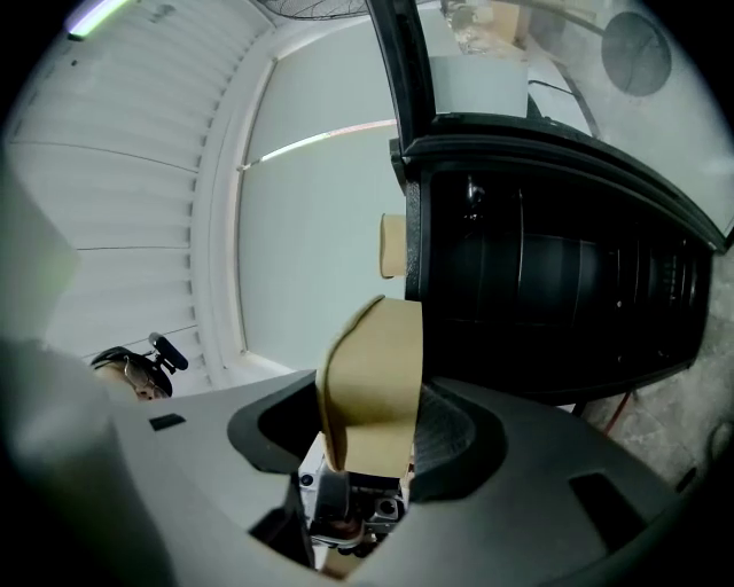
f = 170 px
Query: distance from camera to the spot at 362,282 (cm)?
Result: Approximately 96.9 centimetres.
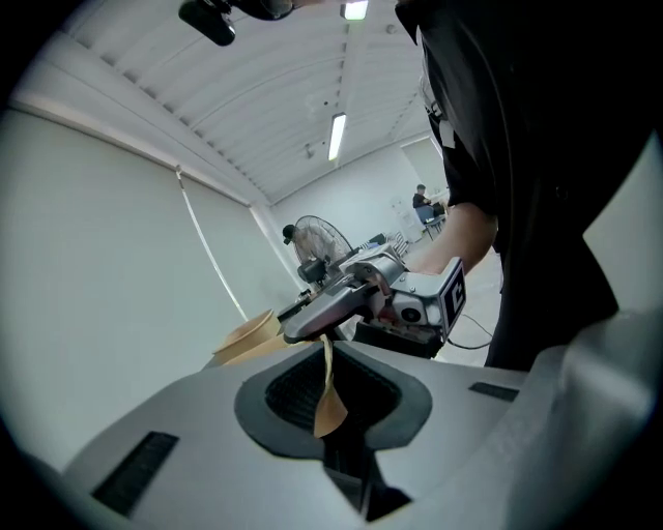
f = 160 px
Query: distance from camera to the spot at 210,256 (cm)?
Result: Approximately 113.2 centimetres.
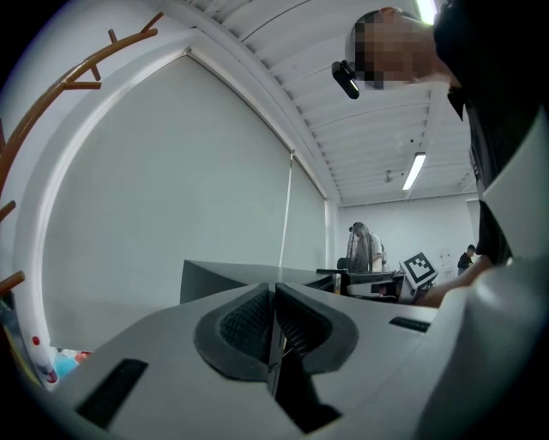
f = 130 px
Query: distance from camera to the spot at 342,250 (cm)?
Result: Approximately 327.0 centimetres.
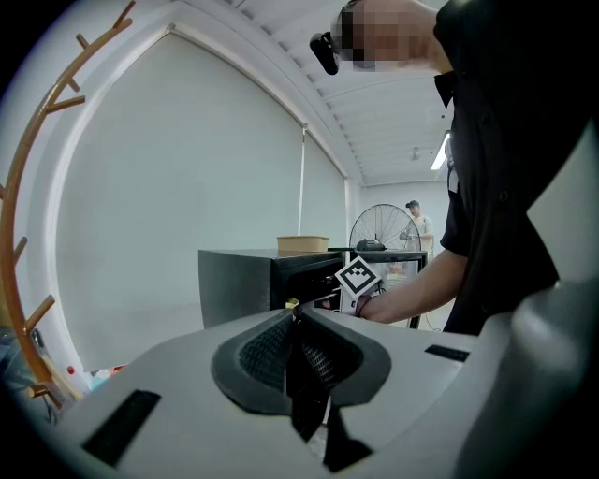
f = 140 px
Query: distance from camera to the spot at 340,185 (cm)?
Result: Approximately 258.6 centimetres.
